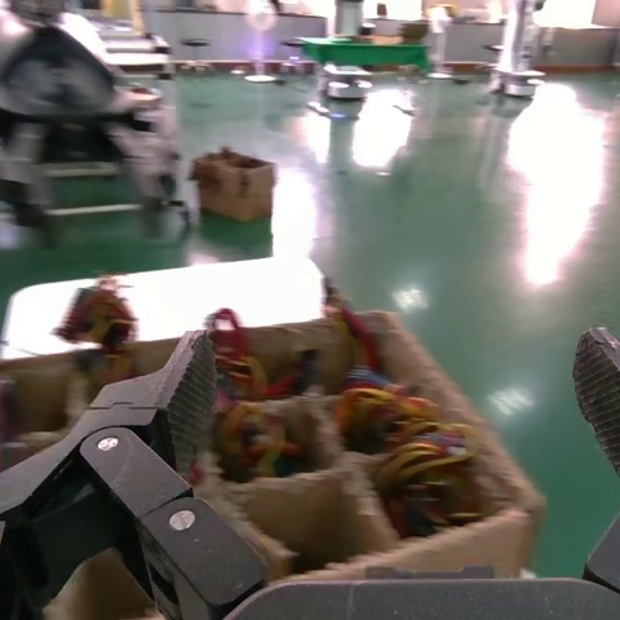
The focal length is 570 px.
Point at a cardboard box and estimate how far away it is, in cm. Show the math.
Position in the image: (231, 175)
Edge pixels: (191, 171), (273, 197)
Span in pixels = sqrt((273 - 191)^2 + (197 - 171)^2) = 86 px
True span: about 44.2 cm
Distance = focal length * true span / span in pixels = 570 * 44.2 / 86 = 293.0 cm
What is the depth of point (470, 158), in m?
4.35
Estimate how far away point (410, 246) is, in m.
2.98
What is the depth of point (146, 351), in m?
0.49
